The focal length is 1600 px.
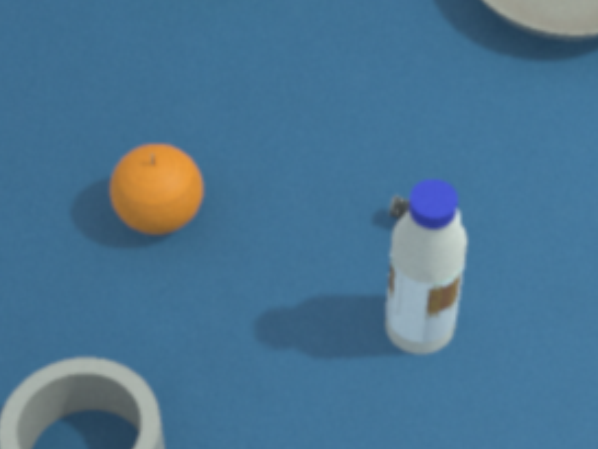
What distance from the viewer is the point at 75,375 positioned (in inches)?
40.92

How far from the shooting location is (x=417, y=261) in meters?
1.013

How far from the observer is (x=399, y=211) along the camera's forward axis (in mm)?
1145

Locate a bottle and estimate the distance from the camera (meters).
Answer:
[426,270], 1.015 meters

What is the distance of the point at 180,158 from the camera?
1.129m

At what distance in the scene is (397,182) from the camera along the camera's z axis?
1.183m

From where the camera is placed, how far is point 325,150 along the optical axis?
1201 mm
